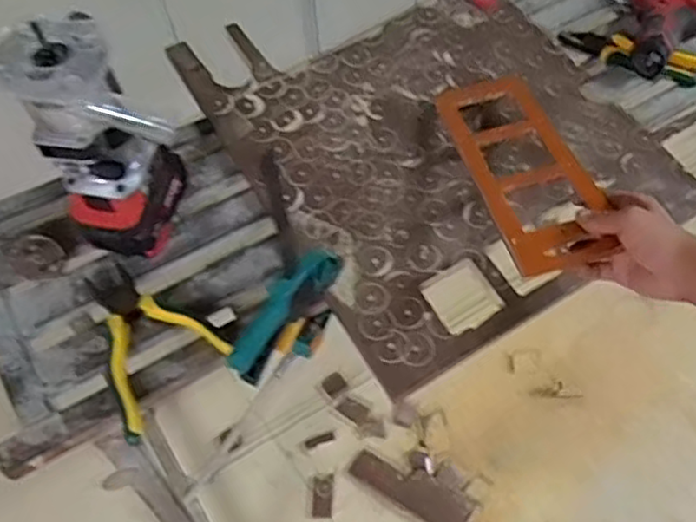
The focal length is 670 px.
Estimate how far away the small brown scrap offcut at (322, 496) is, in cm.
143.1
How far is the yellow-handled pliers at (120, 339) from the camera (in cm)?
65.2
